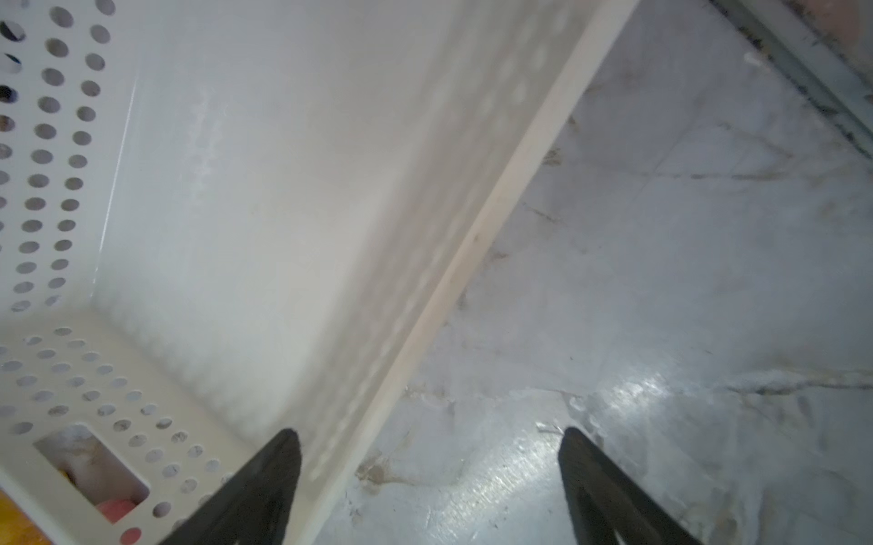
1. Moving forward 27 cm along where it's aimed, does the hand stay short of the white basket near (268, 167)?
no
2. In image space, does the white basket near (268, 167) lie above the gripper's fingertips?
Yes.
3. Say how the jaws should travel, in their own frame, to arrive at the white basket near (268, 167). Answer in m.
You'd move 0.099 m left, 0.057 m up and 0.128 m forward.
